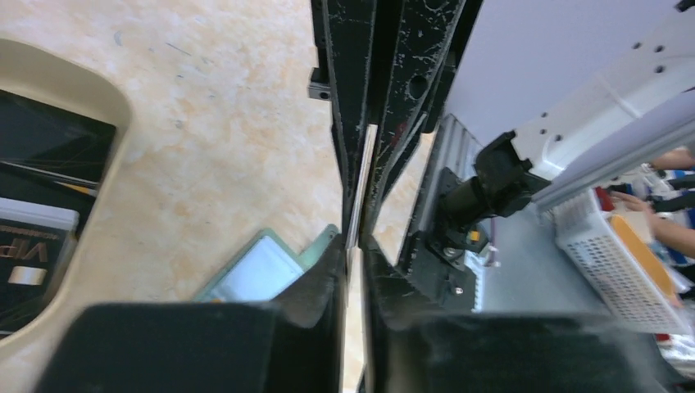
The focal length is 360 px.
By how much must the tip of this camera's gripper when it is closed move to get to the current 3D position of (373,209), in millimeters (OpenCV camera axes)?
(9, -14, 13)

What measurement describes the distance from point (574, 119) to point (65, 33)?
495mm

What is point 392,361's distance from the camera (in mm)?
49

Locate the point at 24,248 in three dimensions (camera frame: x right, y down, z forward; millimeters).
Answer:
(-172, 27, 183)

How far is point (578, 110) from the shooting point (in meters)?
0.382

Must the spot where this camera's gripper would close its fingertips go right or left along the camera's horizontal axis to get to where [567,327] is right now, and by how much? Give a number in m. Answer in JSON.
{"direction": "right", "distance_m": 0.019}

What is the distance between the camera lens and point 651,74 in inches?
13.05

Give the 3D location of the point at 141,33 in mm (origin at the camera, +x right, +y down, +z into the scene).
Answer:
(-209, -161, 345)

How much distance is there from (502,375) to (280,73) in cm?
47.7

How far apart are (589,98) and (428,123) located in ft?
0.927

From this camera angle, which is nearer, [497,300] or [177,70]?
[177,70]

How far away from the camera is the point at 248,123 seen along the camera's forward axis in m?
0.377

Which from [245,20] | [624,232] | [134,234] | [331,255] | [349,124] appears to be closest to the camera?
[331,255]

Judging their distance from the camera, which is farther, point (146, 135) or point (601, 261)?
point (601, 261)

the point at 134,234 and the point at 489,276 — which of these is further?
the point at 489,276

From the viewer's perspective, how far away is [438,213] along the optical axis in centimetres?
51.3

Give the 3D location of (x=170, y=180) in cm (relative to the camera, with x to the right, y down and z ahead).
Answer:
(-14.9, -1.3, 28.8)

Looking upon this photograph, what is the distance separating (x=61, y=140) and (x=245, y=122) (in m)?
0.167

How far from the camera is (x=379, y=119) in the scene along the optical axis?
151 mm

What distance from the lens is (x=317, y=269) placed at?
0.102 meters

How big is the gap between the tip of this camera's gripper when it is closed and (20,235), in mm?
178

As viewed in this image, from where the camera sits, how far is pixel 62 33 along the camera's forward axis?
292mm

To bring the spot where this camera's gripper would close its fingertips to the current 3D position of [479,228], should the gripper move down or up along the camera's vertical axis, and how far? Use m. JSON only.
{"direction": "down", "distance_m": 0.031}

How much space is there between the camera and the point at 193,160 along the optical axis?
31.1 cm

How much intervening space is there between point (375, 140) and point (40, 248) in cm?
18.7

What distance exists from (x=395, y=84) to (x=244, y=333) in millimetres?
126

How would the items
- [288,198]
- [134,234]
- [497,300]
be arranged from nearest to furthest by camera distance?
[134,234]
[288,198]
[497,300]
